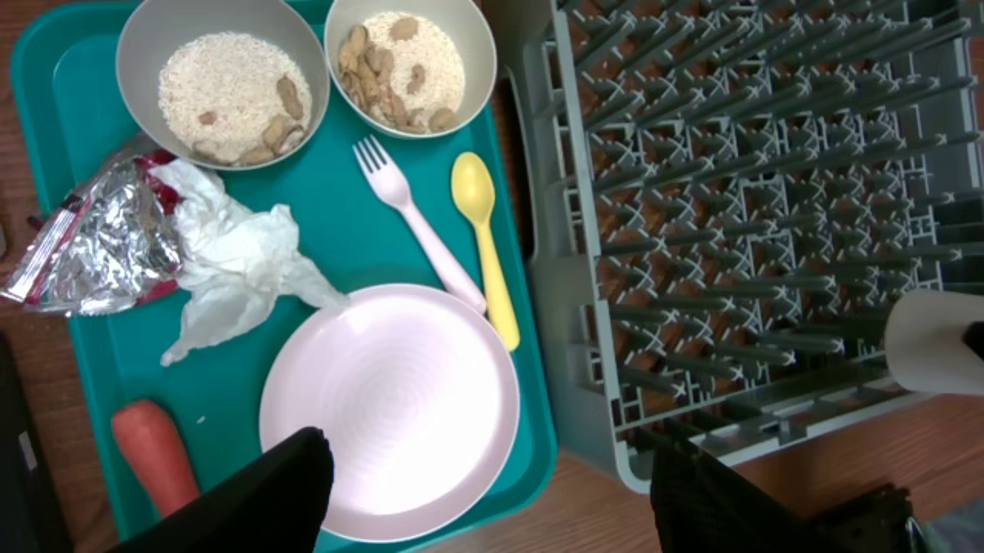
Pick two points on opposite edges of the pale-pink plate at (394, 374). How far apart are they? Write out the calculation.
Physical size ≈ 18.2 cm
Edge pixels: (319, 312), (469, 507)
Apparent size = √((469 - 319)² + (507 - 312)²) = 246 px
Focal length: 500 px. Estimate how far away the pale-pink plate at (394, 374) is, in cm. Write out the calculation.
Depth = focal length × physical size / apparent size = 500 × 18.2 / 246 = 37.0 cm
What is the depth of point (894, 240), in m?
0.512
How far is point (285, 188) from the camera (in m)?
0.358
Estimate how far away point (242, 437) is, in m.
0.346
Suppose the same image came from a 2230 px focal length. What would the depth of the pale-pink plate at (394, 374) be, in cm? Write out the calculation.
Depth = focal length × physical size / apparent size = 2230 × 18.2 / 246 = 165.0 cm
